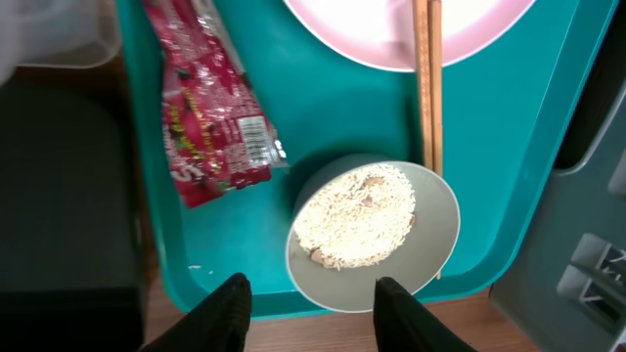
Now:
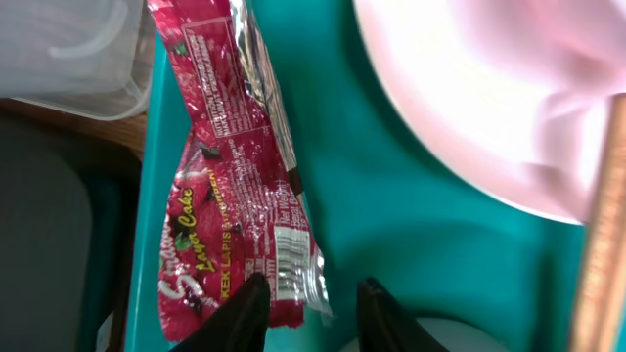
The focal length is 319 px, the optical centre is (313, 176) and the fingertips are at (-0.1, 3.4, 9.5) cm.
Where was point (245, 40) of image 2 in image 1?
out of view
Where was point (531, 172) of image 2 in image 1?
[388, 46]
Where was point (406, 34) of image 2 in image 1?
out of view
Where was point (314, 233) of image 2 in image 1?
[266, 115]
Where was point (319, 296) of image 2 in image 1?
[278, 157]
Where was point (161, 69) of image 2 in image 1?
[127, 19]
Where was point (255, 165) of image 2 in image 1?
[217, 77]
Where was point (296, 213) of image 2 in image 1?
[251, 105]
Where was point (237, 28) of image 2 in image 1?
out of view
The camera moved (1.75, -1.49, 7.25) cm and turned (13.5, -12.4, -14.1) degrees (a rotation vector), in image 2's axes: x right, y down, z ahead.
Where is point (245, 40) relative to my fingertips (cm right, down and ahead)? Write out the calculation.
Same point in image 1: out of view, so can't triangulate
Estimated depth ≈ 9.7 cm
Right of the camera = (x - centre x) · depth / focal length = (245 - 313) · 9.7 / 319 = -2.1 cm
Down from the camera = (y - centre y) · depth / focal length = (40 - 176) · 9.7 / 319 = -4.1 cm
From the fingertips = (right, down, depth) - fingertips = (-2.1, -4.1, 9.7) - (-0.1, 3.4, 9.5) = (-2.0, -7.5, 0.2) cm
Is that point where the fingertips would close? no
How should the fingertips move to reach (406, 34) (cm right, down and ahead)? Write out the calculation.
Same point in image 1: out of view, so can't triangulate
Estimated depth ≈ 11.2 cm
Right of the camera = (x - centre x) · depth / focal length = (406 - 313) · 11.2 / 319 = 3.3 cm
Down from the camera = (y - centre y) · depth / focal length = (34 - 176) · 11.2 / 319 = -5.0 cm
From the fingertips = (right, down, depth) - fingertips = (3.3, -5.0, 11.2) - (-0.1, 3.4, 9.5) = (3.4, -8.4, 1.7) cm
Is that point where the fingertips would close? no
